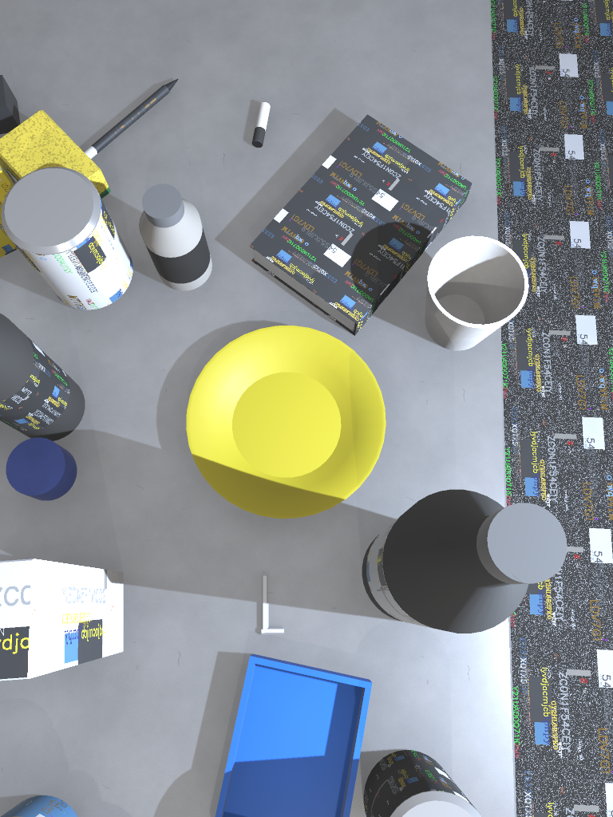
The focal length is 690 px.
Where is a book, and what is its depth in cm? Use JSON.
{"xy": [360, 223], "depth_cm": 60.1}
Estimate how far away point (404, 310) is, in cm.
61.0
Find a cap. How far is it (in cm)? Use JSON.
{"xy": [41, 469], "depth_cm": 54.1}
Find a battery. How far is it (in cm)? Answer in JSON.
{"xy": [261, 124], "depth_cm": 64.9}
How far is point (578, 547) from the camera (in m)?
1.164
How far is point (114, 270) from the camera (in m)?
0.572
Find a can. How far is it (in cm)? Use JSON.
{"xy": [68, 237], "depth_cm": 50.6}
